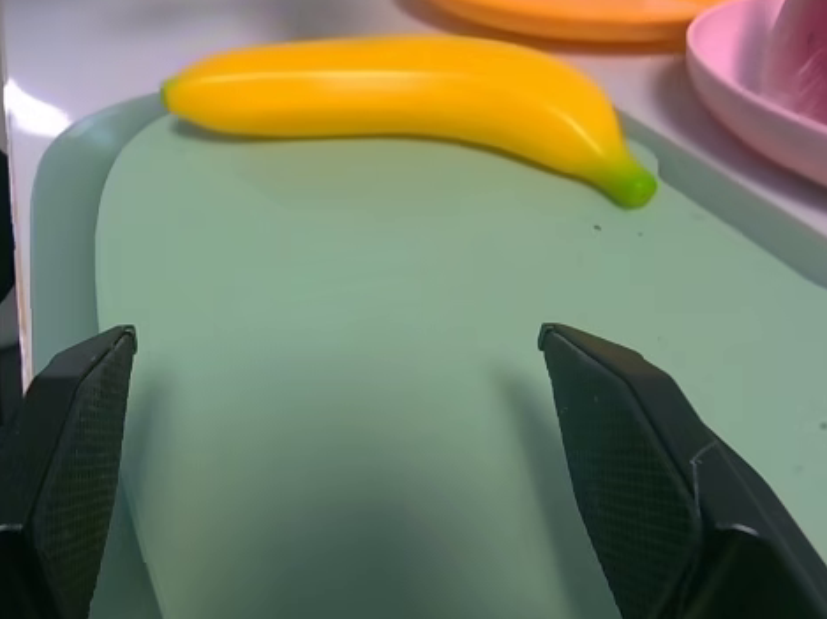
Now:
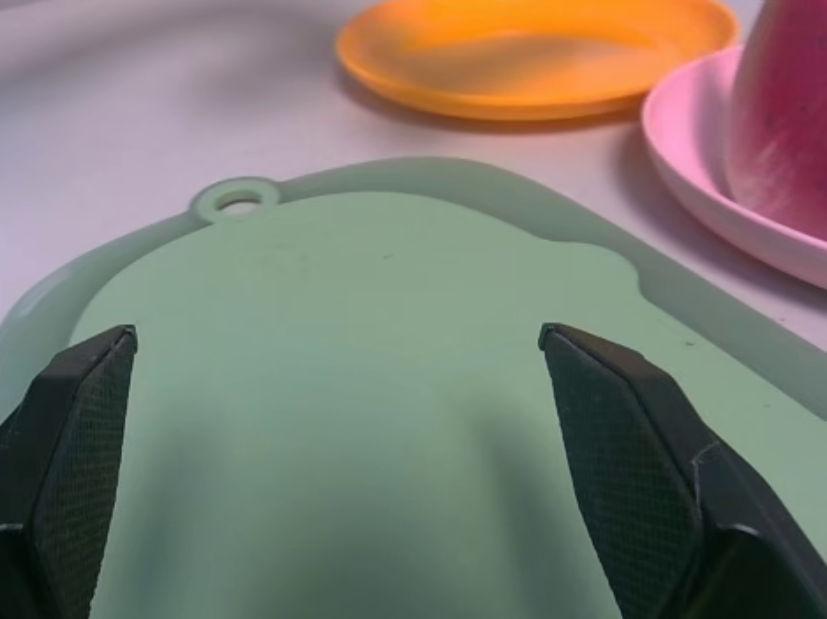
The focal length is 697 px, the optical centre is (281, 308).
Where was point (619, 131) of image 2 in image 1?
[663, 60]
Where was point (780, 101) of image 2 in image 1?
[823, 17]
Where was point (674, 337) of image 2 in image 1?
[684, 217]
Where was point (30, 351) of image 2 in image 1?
[82, 169]
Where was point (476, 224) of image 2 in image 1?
hidden
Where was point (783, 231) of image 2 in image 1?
[803, 124]
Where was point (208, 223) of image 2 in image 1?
hidden
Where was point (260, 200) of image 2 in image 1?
hidden
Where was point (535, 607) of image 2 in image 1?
[519, 389]
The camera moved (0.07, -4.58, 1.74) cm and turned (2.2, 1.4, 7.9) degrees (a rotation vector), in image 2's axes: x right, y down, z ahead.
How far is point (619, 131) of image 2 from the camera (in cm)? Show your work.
Same point in image 1: (663, 60)
Lens distortion: small
Corrected for the turn = (663, 60) rotated by (-2.2, -1.4, -7.9) degrees = (601, 45)
Parallax in y = 45 - 131 = -86 px
Pixels from centre = 45 - 308 = -263 px
Depth = (focal length * move down - pixels from centre * move ahead) / parallax = (697 * (-4.58) - (-263) * 1.74) / (-86) = (-3192.26 - (-457.62)) / (-86) = -2734.64 / (-86) = 31.8 cm
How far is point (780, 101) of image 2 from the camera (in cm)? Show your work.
Same point in image 1: (823, 17)
Lens distortion: small
Corrected for the turn = (823, 17) rotated by (-2.2, -1.4, -7.9) degrees = (746, -15)
Parallax in y = -15 - 101 = -116 px
Pixels from centre = -15 - 308 = -323 px
Depth = (focal length * move down - pixels from centre * move ahead) / parallax = (697 * (-4.58) - (-323) * 1.74) / (-116) = (-3192.26 - (-562.02)) / (-116) = -2630.24 / (-116) = 22.7 cm
